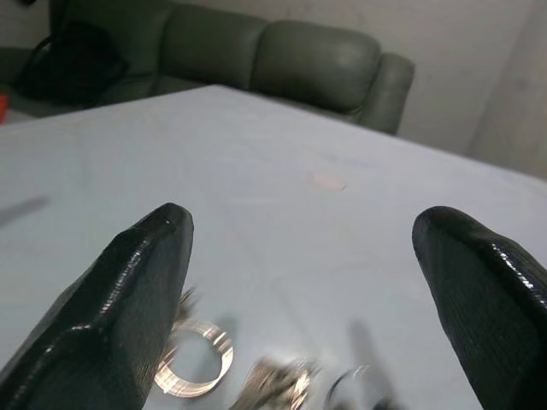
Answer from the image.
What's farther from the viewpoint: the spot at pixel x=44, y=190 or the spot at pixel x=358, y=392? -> spot at pixel x=44, y=190
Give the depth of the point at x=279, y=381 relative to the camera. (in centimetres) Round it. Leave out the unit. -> 18
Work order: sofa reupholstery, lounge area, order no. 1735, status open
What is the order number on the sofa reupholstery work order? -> 1735
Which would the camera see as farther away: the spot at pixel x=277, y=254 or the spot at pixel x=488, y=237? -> spot at pixel x=277, y=254
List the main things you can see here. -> Gripper fingers, table, metal ring, small metallic items, green sofa, dark bag-like item
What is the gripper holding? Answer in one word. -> Nothing
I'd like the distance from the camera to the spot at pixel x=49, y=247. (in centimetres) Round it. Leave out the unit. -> 24
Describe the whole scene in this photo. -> Two dark gripper fingers reach over a pale tabletop, with a shiny metal ring and some other small metallic items near the bottom edge. Behind the table is a dark green padded sofa with a black bag or similar dark item on it, set against a plain wall.
